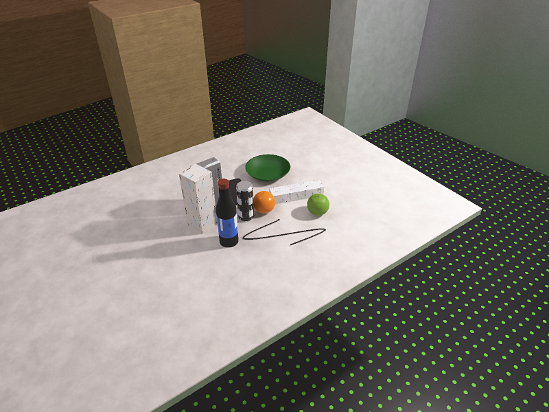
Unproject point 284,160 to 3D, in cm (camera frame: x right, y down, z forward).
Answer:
(3.8, -17.6, 167.7)

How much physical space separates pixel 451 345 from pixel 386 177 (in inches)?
36.59

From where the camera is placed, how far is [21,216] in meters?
1.472

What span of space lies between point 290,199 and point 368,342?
0.914m

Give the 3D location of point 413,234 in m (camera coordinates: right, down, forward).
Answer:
(0.445, 0.091, 1.395)

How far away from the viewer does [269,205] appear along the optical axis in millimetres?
1438

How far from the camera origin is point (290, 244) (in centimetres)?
136.0

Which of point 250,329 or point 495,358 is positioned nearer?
point 250,329

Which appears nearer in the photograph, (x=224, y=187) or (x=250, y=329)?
(x=250, y=329)

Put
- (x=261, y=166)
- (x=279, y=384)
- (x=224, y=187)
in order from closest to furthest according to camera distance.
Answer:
(x=224, y=187)
(x=261, y=166)
(x=279, y=384)

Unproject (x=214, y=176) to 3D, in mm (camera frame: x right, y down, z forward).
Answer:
(-196, -95, 1424)

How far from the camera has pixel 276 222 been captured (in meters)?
1.442

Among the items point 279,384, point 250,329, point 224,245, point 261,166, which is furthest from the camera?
point 279,384

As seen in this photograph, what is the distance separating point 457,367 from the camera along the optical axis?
1928 millimetres

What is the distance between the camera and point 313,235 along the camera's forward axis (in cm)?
138.8

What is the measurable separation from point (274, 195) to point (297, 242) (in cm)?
20.9

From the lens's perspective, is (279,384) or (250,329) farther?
(279,384)

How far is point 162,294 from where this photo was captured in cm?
120.9

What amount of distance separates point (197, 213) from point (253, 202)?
0.657ft

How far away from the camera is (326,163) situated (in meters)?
1.717

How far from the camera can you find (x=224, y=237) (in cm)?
132.8

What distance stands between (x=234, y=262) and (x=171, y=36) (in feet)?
5.643

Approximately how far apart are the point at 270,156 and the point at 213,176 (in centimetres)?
35.2
